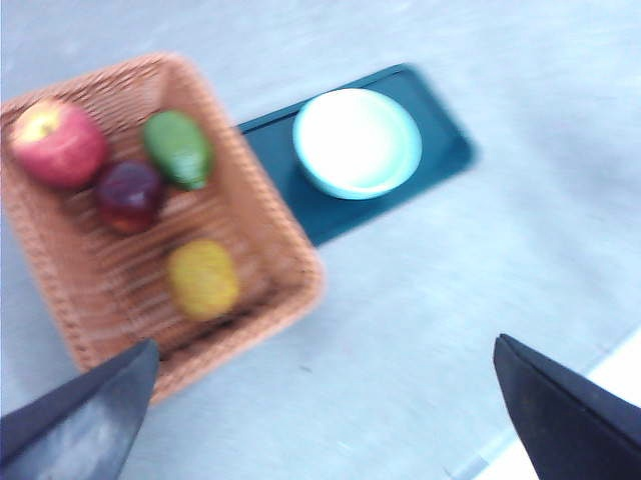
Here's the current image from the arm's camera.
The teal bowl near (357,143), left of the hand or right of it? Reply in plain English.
Relative to my fingers, the teal bowl near (357,143) is on my right.

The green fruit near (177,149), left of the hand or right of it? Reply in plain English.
Relative to my fingers, the green fruit near (177,149) is on my left.

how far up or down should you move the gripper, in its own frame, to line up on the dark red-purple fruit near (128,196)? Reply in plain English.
The TCP, moving up or down in the tool frame to center on the dark red-purple fruit near (128,196), needs to go 1.1 inches down.

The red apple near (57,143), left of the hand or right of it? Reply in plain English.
Relative to my fingers, the red apple near (57,143) is on my left.

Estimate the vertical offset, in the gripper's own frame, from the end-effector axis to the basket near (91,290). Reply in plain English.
The TCP, moving up or down in gripper coordinates to center on the basket near (91,290), needs to go 4.1 inches down.

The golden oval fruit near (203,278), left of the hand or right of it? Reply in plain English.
Relative to my fingers, the golden oval fruit near (203,278) is on my left.

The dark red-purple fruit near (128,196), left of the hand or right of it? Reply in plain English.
Relative to my fingers, the dark red-purple fruit near (128,196) is on my left.

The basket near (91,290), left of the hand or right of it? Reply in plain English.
Relative to my fingers, the basket near (91,290) is on my left.

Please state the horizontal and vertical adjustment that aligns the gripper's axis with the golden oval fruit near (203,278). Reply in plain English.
The in-plane displacement from the gripper axis to the golden oval fruit near (203,278) amounts to 4.1 inches left and 3.5 inches down.

